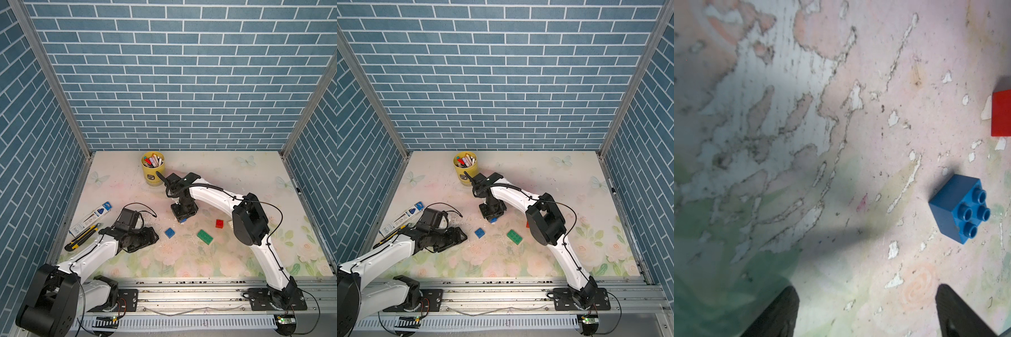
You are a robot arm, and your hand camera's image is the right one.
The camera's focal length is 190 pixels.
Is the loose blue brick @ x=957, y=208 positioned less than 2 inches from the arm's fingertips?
no
